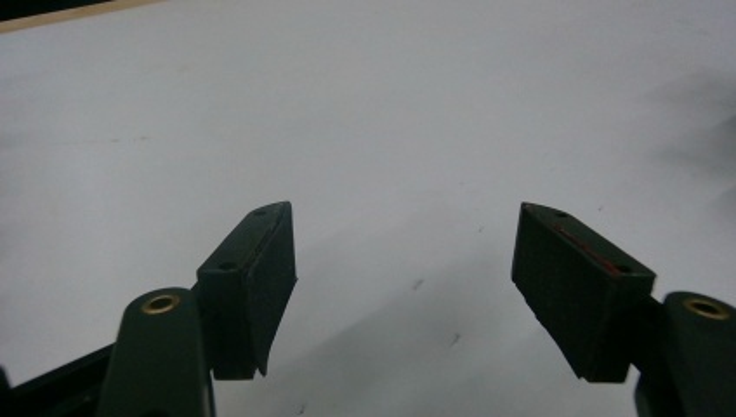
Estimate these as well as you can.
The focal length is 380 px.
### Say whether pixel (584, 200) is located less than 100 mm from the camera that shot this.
No

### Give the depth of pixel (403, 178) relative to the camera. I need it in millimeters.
About 168 mm

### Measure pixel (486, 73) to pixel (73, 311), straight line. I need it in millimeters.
About 232 mm

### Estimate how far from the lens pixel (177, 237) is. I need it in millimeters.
About 146 mm

